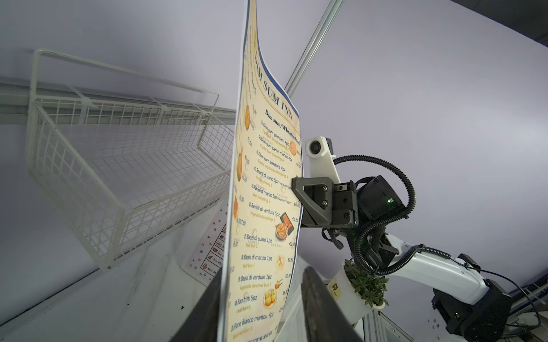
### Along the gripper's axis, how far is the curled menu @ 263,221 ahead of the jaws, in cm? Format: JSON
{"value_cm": 9.5}

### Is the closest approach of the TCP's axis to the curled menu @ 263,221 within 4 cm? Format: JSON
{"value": false}

